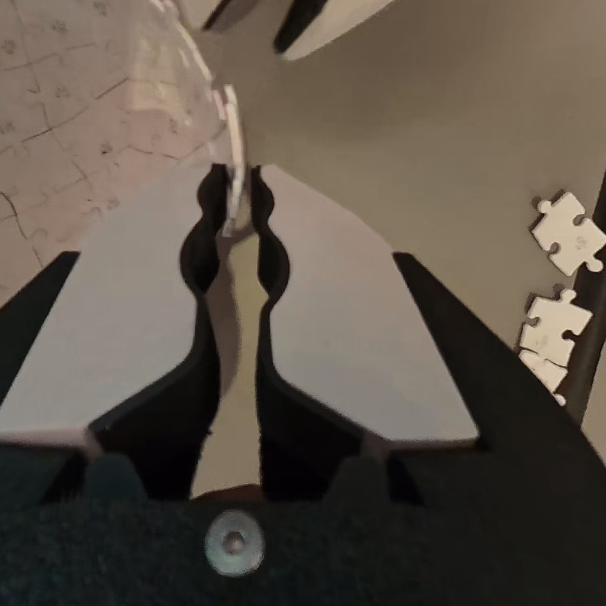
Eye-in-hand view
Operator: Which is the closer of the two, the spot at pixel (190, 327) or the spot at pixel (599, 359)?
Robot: the spot at pixel (190, 327)
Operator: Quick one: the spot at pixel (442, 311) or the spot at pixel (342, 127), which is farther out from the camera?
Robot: the spot at pixel (342, 127)
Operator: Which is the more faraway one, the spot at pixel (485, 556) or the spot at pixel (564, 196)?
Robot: the spot at pixel (564, 196)
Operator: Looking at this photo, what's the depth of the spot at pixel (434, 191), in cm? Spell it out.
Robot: twenty-two centimetres
